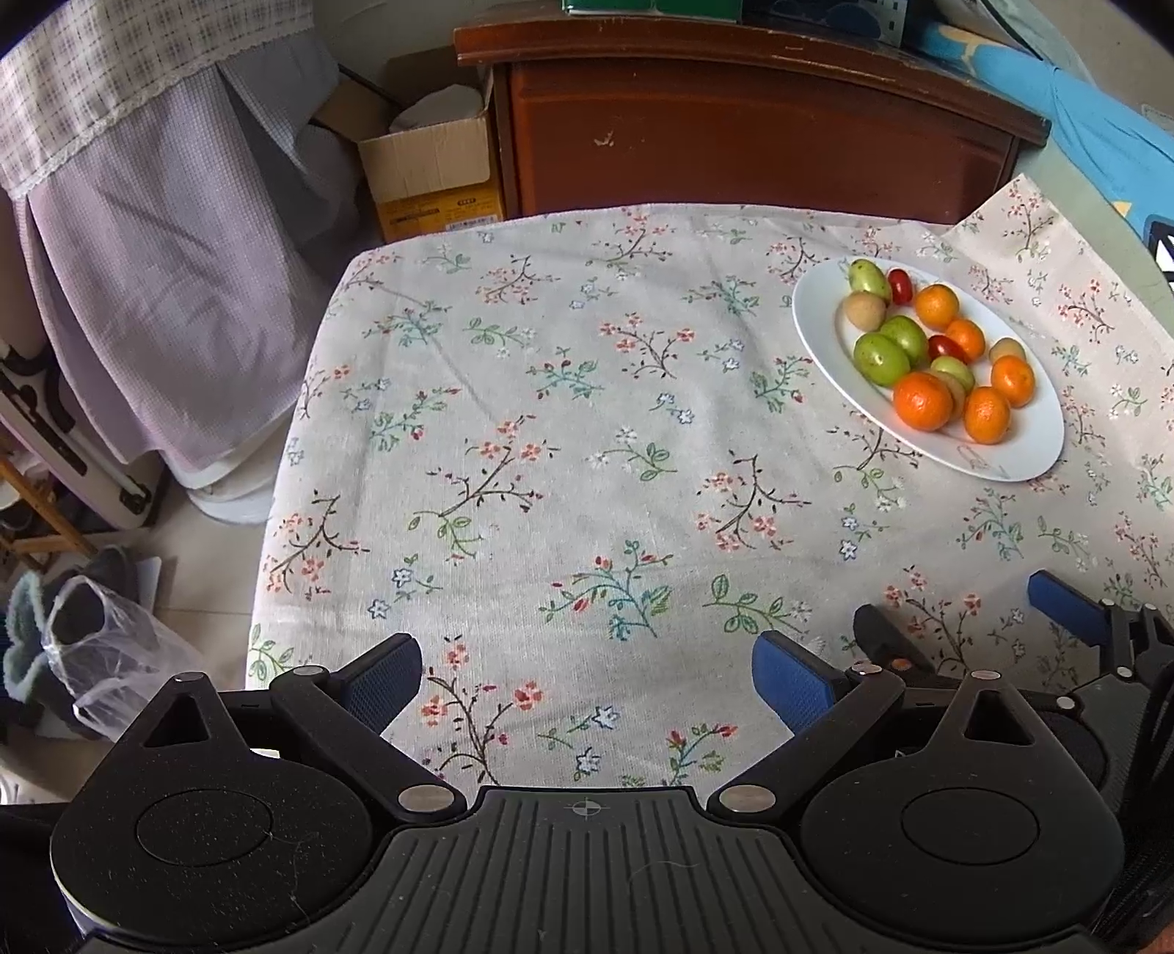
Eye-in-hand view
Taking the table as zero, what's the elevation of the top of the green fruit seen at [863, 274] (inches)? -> 1.3 inches.
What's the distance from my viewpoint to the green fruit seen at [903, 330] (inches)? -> 10.6 inches.
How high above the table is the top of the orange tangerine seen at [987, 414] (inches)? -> 1.4 inches.
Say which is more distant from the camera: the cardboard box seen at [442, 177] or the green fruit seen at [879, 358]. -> The cardboard box.
